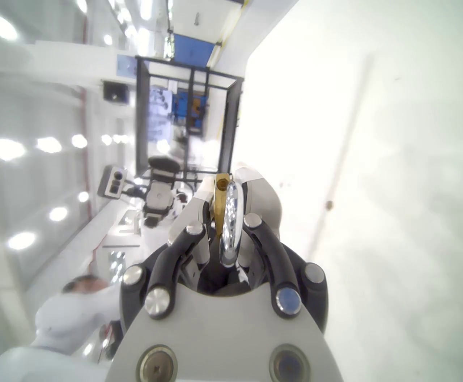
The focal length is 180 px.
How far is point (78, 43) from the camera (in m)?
3.296
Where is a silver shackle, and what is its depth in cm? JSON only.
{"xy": [230, 224], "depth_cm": 8.8}
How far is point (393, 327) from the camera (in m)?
0.141
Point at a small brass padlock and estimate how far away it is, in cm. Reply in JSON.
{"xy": [219, 203], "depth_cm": 10.2}
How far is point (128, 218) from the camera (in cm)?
559.8
